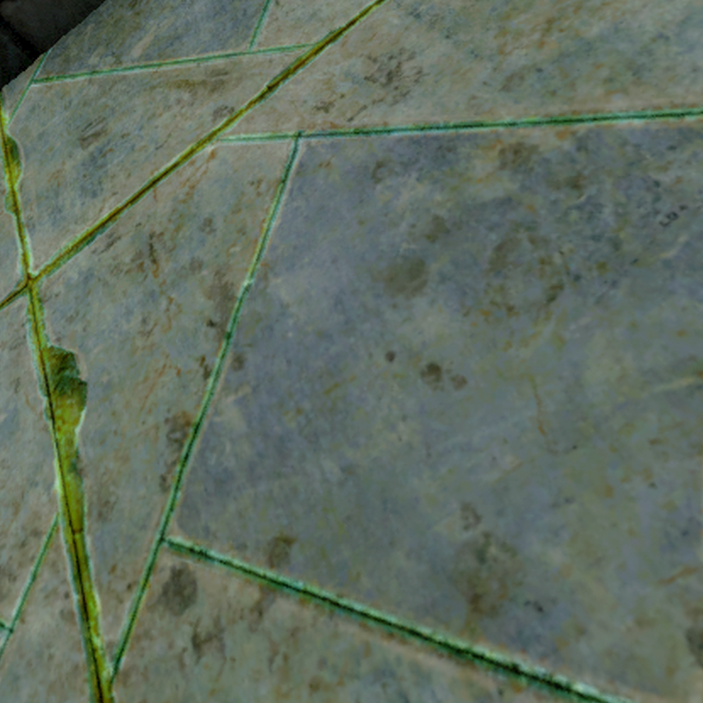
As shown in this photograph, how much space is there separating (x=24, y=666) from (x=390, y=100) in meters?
0.97

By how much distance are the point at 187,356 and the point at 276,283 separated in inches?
6.9

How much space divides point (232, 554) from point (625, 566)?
44 centimetres

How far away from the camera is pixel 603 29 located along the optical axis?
754 mm

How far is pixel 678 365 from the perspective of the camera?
0.55 meters

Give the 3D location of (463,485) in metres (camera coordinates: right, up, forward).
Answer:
(0.12, -0.15, 0.59)

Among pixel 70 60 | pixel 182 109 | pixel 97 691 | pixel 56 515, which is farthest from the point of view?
pixel 70 60

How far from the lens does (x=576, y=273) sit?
64cm

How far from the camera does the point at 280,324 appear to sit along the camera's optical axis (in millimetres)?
781

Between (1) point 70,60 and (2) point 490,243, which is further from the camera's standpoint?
(1) point 70,60

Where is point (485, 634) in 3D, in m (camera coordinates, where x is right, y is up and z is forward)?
(0.13, -0.28, 0.53)

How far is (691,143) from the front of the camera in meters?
0.64

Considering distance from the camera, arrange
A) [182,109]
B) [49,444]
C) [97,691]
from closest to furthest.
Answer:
1. [97,691]
2. [49,444]
3. [182,109]

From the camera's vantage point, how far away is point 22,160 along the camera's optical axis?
1244mm

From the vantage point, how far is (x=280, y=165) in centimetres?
91

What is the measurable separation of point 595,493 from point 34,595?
29.6 inches

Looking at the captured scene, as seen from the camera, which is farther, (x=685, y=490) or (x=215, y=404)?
(x=215, y=404)

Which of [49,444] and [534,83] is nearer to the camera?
[534,83]

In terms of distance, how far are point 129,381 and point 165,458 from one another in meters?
0.16

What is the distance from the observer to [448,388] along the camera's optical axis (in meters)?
0.64

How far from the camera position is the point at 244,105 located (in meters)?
1.01

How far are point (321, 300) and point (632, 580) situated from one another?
0.50 meters

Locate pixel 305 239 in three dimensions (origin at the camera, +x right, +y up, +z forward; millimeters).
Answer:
(-68, 169, 823)
